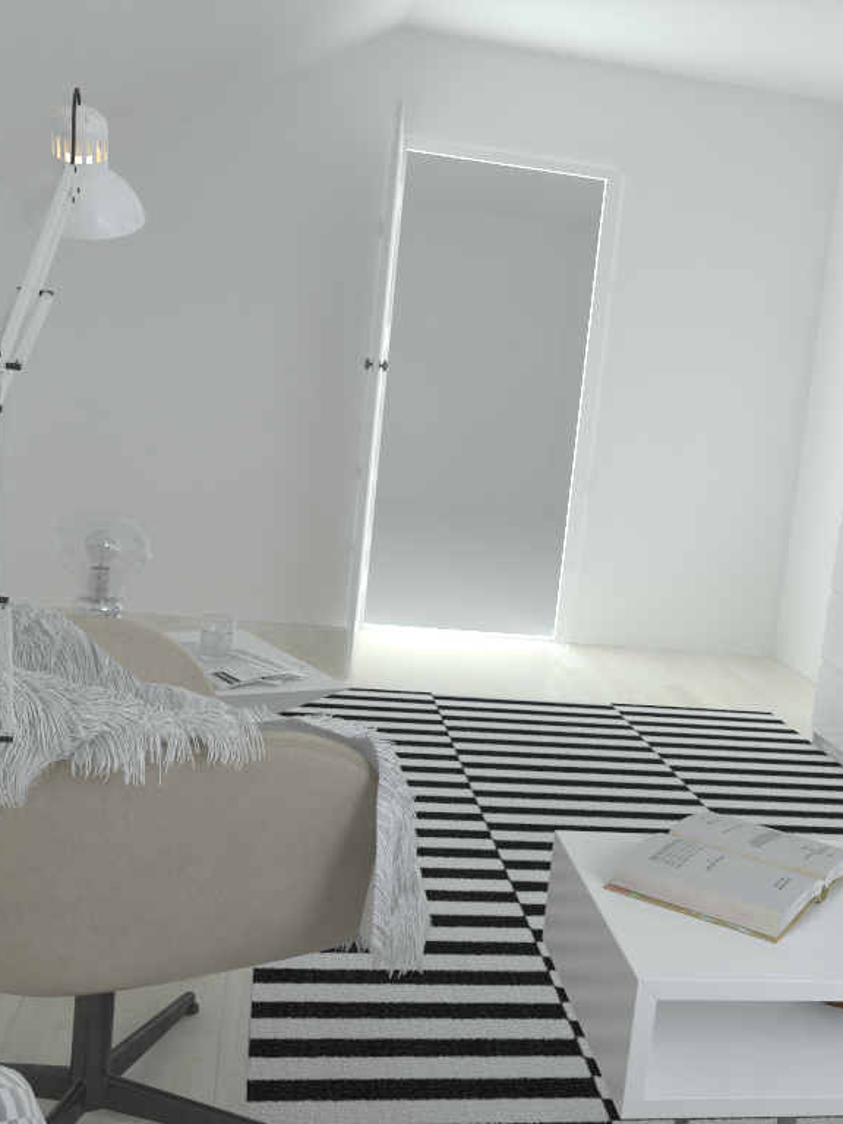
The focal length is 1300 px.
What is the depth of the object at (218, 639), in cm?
250.3
